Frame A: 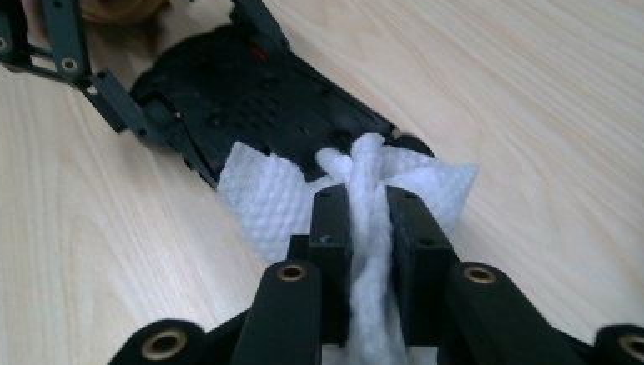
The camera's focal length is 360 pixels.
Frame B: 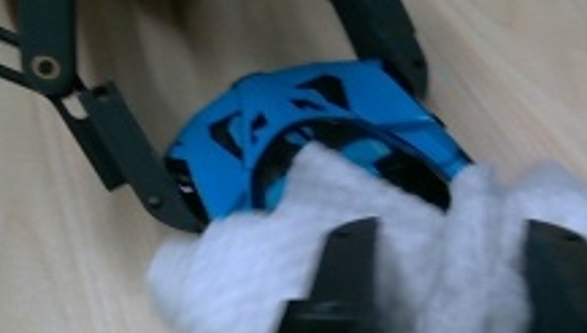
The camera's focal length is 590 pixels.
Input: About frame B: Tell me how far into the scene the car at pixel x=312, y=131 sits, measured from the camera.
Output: roughly 15.5 cm
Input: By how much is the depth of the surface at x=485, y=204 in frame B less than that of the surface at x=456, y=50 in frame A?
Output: 10.8 cm
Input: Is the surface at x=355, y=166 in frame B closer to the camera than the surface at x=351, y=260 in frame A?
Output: no
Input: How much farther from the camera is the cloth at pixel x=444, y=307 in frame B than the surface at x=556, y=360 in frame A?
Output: 4.4 cm
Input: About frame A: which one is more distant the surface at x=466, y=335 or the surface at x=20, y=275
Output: the surface at x=20, y=275
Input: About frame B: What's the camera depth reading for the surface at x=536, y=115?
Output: roughly 17.6 cm
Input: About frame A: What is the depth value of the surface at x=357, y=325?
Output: roughly 7.6 cm
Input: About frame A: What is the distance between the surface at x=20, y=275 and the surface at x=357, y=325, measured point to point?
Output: roughly 15.6 cm
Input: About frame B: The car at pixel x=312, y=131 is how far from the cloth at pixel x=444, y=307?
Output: roughly 7.4 cm
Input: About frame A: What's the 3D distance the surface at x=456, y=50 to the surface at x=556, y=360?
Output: roughly 20.0 cm
